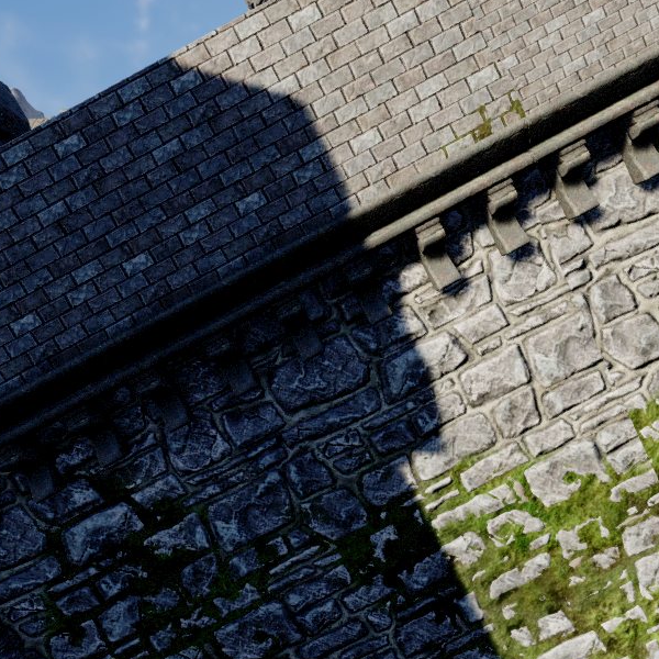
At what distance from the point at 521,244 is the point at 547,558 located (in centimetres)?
451

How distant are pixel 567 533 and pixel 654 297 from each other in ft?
11.7

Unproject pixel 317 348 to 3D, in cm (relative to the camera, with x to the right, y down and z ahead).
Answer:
(-14, 25, 456)

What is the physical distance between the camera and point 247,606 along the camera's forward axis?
4963 millimetres

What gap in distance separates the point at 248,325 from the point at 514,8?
487 centimetres

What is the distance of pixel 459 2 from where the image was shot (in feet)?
13.3

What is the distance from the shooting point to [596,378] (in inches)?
190

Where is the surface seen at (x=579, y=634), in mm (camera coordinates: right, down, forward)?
(3725, 4537, 5052)

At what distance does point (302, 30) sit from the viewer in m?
4.06

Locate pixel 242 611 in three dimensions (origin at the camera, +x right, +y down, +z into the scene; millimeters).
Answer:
(-1247, 4048, 4967)

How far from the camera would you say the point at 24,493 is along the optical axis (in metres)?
4.83

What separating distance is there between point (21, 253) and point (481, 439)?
6.25 metres

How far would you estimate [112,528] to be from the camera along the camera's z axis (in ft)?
16.0

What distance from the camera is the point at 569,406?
15.9 ft

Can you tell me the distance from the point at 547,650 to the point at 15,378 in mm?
8194

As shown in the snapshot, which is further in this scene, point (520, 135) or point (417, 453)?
point (417, 453)

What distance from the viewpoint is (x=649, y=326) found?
4.80 metres

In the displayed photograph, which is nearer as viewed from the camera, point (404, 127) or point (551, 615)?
point (404, 127)

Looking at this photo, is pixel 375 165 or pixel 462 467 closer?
pixel 375 165

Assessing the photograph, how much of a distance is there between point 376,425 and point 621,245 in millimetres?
4136

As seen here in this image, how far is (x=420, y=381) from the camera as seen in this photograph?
15.8 feet
